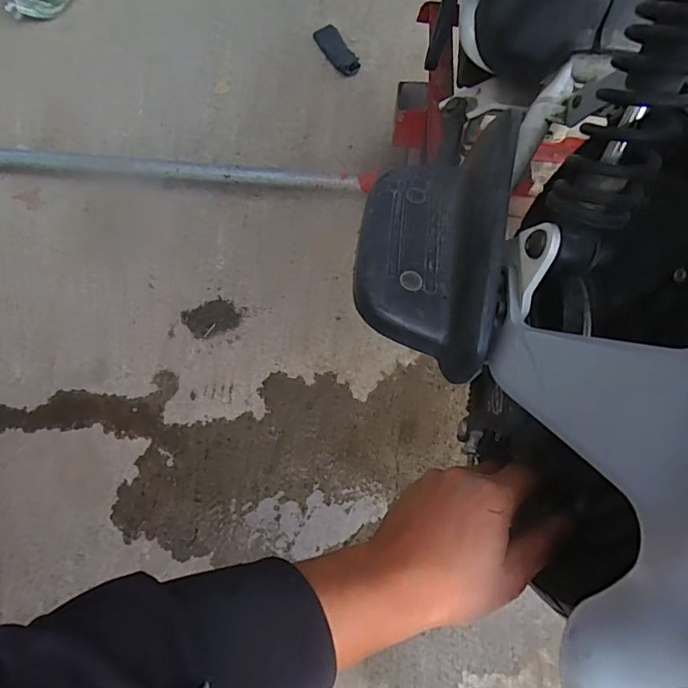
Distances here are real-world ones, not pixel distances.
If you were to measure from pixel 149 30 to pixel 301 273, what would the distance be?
2.232 feet

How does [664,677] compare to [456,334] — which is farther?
[456,334]

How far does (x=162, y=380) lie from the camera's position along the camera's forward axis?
684 mm

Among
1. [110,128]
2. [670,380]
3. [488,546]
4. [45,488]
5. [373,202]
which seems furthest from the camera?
[110,128]

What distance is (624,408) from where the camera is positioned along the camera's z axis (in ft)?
0.807

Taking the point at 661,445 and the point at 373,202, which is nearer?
the point at 661,445

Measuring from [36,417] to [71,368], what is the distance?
8.0cm

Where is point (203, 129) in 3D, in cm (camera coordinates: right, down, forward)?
(-26.3, -40.0, 86.0)

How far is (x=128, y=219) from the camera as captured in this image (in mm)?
762

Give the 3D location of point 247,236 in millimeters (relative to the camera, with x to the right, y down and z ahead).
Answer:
(-163, -180, 784)

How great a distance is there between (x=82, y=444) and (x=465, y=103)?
644 millimetres

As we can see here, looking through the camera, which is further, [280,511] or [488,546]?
[280,511]

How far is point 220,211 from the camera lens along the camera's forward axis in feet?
2.604

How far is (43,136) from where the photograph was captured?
0.853m

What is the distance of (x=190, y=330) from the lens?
2.351ft

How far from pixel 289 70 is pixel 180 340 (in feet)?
1.956

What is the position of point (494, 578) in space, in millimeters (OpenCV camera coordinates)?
(87, 137, 301)

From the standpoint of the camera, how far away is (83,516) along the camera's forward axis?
0.606 metres

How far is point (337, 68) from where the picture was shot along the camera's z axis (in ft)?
3.013

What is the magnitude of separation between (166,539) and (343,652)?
423 millimetres

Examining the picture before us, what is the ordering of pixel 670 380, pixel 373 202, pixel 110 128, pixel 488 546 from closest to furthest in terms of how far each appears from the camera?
pixel 670 380 < pixel 488 546 < pixel 373 202 < pixel 110 128

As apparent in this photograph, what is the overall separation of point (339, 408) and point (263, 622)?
45.4cm

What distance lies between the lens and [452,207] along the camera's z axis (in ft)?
1.243
